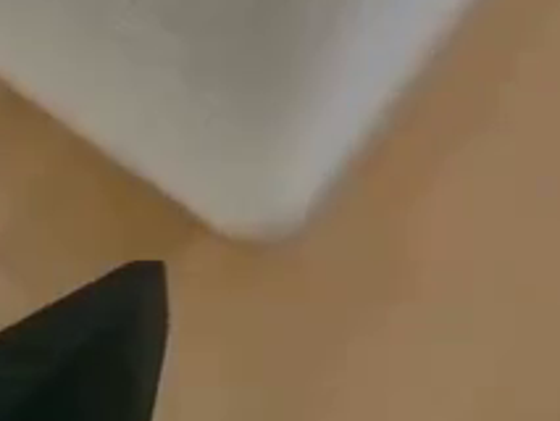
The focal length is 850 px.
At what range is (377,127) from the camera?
0.814ft

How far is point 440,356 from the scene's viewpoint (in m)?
0.225

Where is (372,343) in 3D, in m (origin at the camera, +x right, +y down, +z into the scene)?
(0.024, 0.034, 0.225)

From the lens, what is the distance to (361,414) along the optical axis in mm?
219

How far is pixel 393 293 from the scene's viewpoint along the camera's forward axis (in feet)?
0.756

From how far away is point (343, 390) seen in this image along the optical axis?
0.723 feet

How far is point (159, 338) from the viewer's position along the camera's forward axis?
0.349ft

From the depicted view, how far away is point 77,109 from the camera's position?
22.5 centimetres

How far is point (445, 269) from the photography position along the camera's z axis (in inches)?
9.21

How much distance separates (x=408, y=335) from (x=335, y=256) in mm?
29

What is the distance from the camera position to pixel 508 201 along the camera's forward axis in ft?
0.795

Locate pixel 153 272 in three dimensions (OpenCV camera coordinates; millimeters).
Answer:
(-15, 7, 104)

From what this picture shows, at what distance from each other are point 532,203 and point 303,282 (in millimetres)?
71

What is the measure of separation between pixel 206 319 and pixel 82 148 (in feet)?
0.236

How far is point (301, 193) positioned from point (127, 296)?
13.3cm

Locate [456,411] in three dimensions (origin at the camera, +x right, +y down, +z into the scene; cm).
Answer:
(4.5, 5.1, 22.0)
